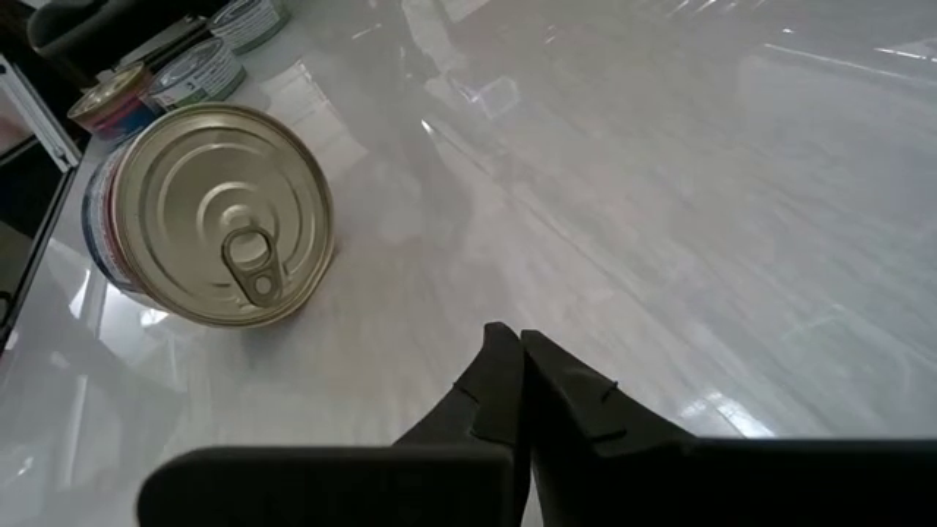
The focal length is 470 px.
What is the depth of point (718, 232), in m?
0.146
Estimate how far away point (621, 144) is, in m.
0.188
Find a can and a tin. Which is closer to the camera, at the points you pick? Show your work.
Can: pixel (202, 75), depth: about 42.2 cm
Tin: pixel (223, 214), depth: about 17.4 cm
Compare the depths: 17.4 < 42.2
Closer: tin
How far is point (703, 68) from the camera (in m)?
0.197
